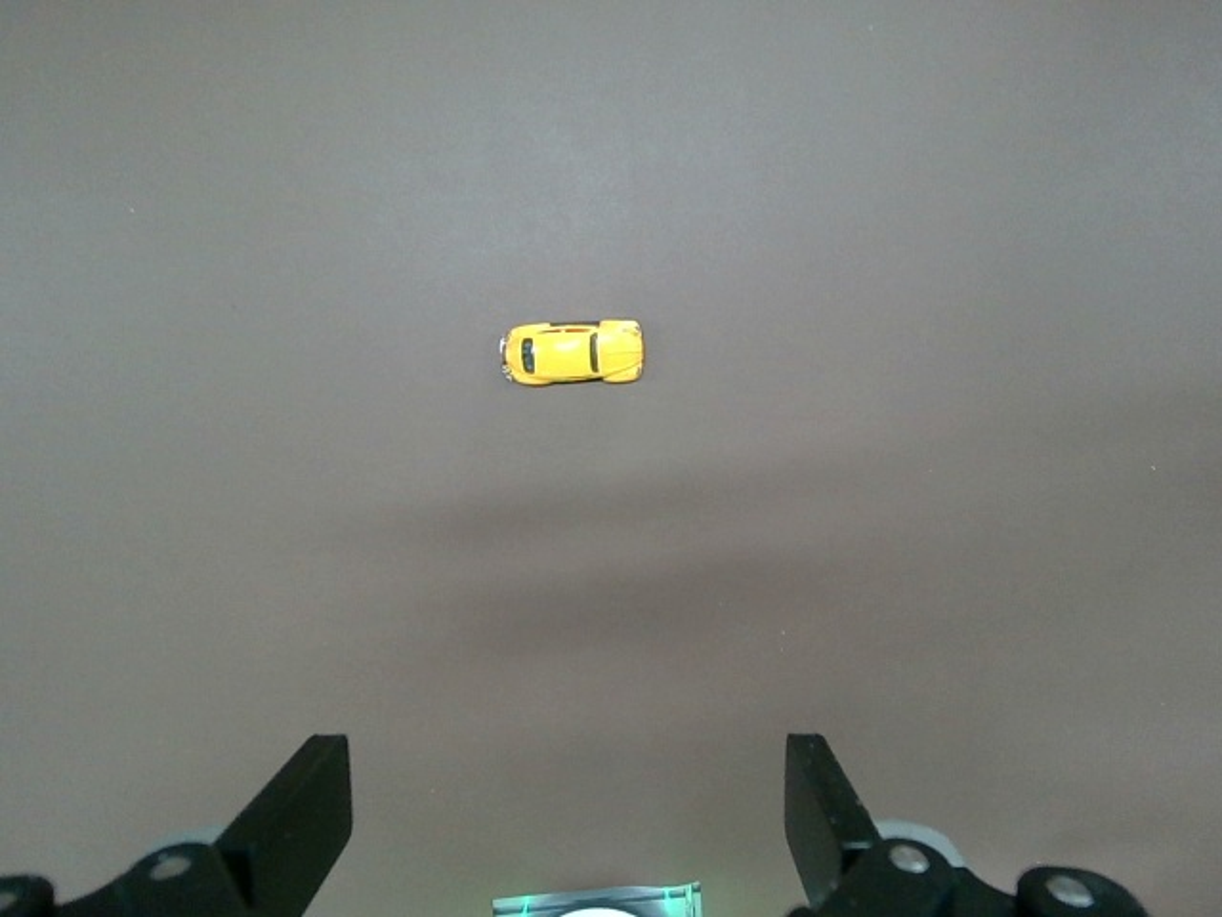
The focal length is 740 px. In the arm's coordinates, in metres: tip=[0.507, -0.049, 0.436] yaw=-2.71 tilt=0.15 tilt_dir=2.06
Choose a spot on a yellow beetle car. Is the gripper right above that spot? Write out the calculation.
Yellow beetle car: at (545, 352)
Where the gripper would land: (598, 416)
Error right in the picture ≈ -0.040 m
Error up in the picture ≈ 0.052 m
Picture right, in the arm's axes = (cos(yaw), sin(yaw)) = (cos(-2.71), sin(-2.71)) = (-0.908, -0.418)
Picture up, in the arm's axes = (-sin(yaw), cos(yaw)) = (0.418, -0.908)
Move = error right × picture right + error up × picture up = -0.040 × (-0.908, -0.418) + 0.052 × (0.418, -0.908) = (0.058, -0.030) m
Target = tip + move = (0.507, -0.049) + (0.058, -0.030) = (0.565, -0.079) m
Distance to move = √(0.058² + (-0.030)²) = 0.065 m
Lined up (within 0.02 m)? 0.065 ≥ 0.02, so no
